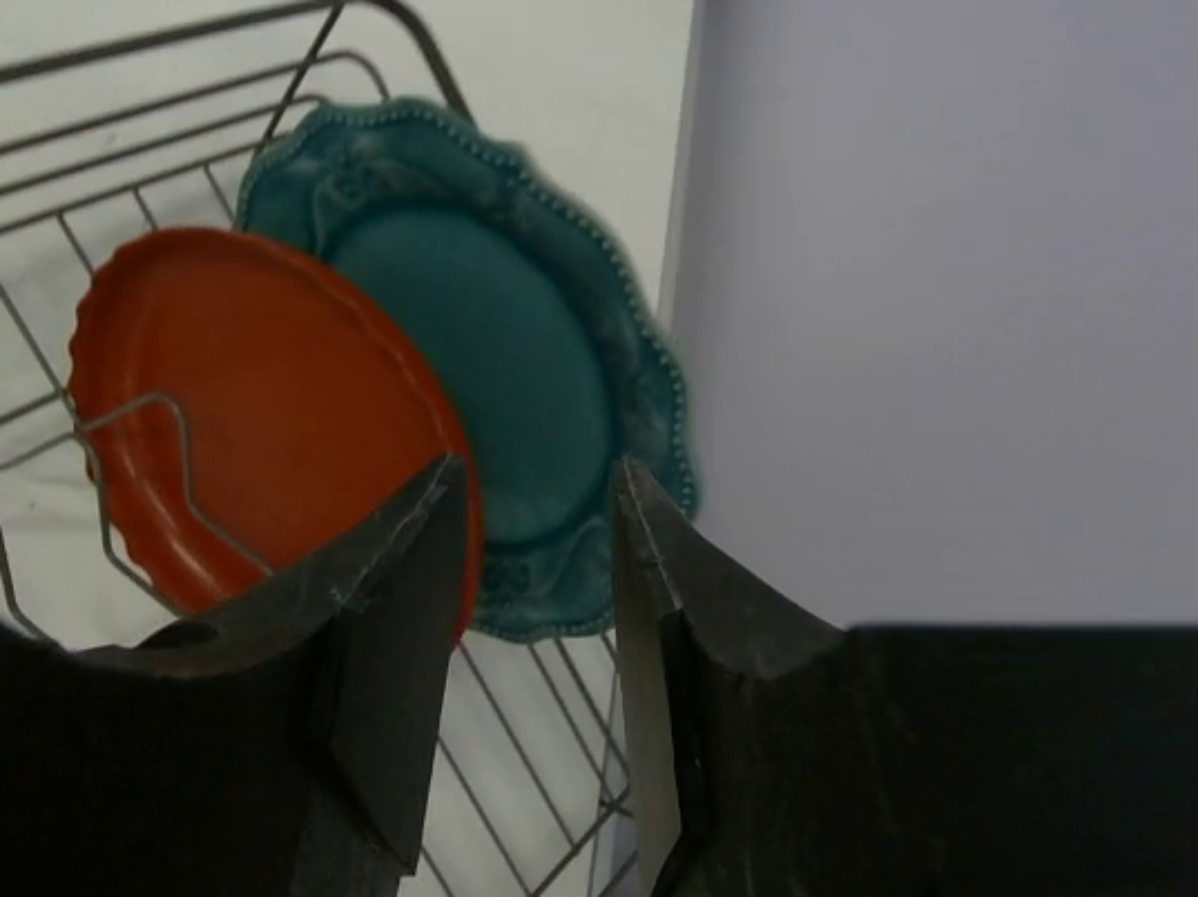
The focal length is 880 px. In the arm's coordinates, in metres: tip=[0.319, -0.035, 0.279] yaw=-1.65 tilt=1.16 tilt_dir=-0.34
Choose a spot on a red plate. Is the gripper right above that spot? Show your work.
Red plate: at (313, 404)
Going straight down, the gripper lands at: (284, 517)
Gap right in the picture ≈ 0.001 m
Gap up in the picture ≈ 0.035 m
Picture right, in the arm's axes = (cos(yaw), sin(yaw)) = (cos(-1.65), sin(-1.65)) = (-0.079, -0.997)
Picture up, in the arm's axes = (-sin(yaw), cos(yaw)) = (0.997, -0.079)
Move = gap right × picture right + gap up × picture up = 0.001 × (-0.079, -0.997) + 0.035 × (0.997, -0.079) = (0.035, -0.004) m
New position = tip + move = (0.319, -0.035) + (0.035, -0.004) = (0.354, -0.039) m
Distance to move = √(0.035² + (-0.004)²) = 0.035 m
Lined up (within 0.02 m)? 0.035 ≥ 0.02, so no
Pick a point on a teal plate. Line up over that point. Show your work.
Teal plate: at (491, 268)
Going straight down, the gripper lands at: (284, 517)
Gap right in the picture ≈ 0.045 m
Gap up in the picture ≈ 0.079 m
Picture right, in the arm's axes = (cos(yaw), sin(yaw)) = (cos(-1.65), sin(-1.65)) = (-0.079, -0.997)
Picture up, in the arm's axes = (-sin(yaw), cos(yaw)) = (0.997, -0.079)
Move = gap right × picture right + gap up × picture up = 0.045 × (-0.079, -0.997) + 0.079 × (0.997, -0.079) = (0.075, -0.051) m
New position = tip + move = (0.319, -0.035) + (0.075, -0.051) = (0.394, -0.086) m
Distance to move = √(0.075² + (-0.051)²) = 0.091 m
Lined up to begin with (within 0.02 m)? 0.091 ≥ 0.02, so no
